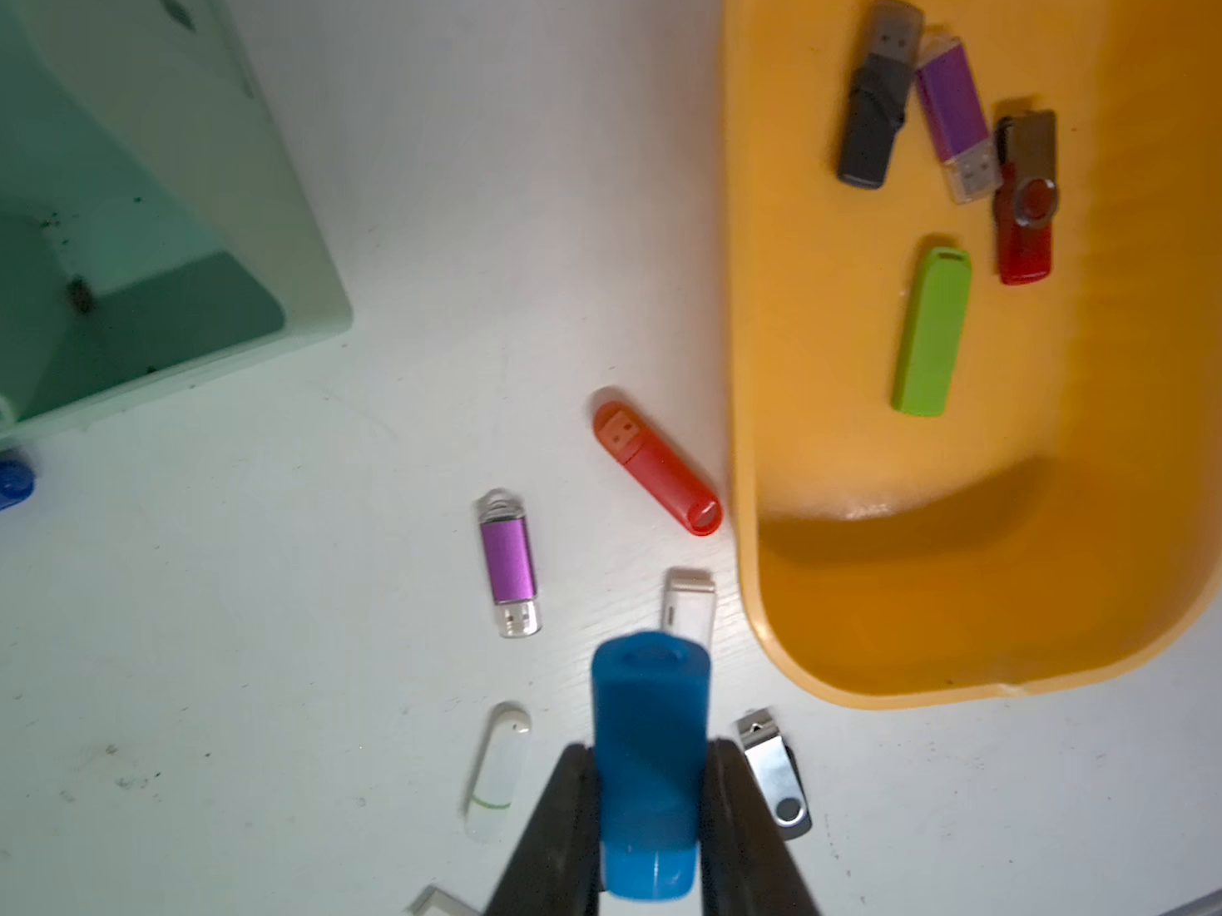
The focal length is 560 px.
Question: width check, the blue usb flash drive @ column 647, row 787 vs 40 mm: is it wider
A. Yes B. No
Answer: B

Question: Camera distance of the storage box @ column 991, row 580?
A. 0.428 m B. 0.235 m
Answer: B

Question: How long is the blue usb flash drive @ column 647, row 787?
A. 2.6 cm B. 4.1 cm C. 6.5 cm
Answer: B

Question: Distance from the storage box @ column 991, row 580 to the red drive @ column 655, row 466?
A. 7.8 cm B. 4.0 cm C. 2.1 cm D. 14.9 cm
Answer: D

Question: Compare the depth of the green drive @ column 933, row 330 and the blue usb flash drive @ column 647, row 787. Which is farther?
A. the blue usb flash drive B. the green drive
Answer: B

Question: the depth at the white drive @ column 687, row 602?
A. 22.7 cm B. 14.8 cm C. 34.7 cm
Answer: A

